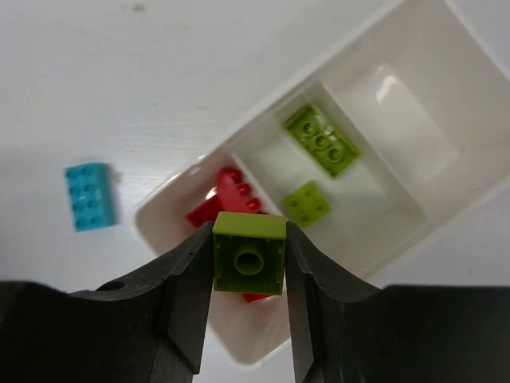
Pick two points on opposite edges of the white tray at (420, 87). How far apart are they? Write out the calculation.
Real size: about 13.9 cm
Opposite edges: (275, 92), (402, 258)
Apparent size = sqrt((402 - 275)^2 + (258 - 92)^2) = 209 px
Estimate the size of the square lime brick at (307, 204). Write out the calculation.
Real size: about 3.2 cm
Opposite edges: (291, 215), (321, 195)
Apparent size = sqrt((321 - 291)^2 + (215 - 195)^2) = 36 px
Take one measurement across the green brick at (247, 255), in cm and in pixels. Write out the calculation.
Real size: about 3.5 cm
Opposite edges: (246, 292), (250, 214)
Apparent size = sqrt((250 - 246)^2 + (292 - 214)^2) = 78 px
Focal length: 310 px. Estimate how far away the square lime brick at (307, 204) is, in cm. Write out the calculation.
Depth = focal length * real size / apparent size = 310 * 3.2 / 36 = 27.6 cm
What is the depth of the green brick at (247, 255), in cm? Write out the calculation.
Depth = focal length * real size / apparent size = 310 * 3.5 / 78 = 13.9 cm
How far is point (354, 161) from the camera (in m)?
0.272
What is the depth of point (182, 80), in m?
0.309
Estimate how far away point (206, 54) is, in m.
0.307
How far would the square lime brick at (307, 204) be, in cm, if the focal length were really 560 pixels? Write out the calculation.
Depth = focal length * real size / apparent size = 560 * 3.2 / 36 = 49.8 cm
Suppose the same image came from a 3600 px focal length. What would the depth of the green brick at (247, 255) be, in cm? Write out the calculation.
Depth = focal length * real size / apparent size = 3600 * 3.5 / 78 = 161.5 cm
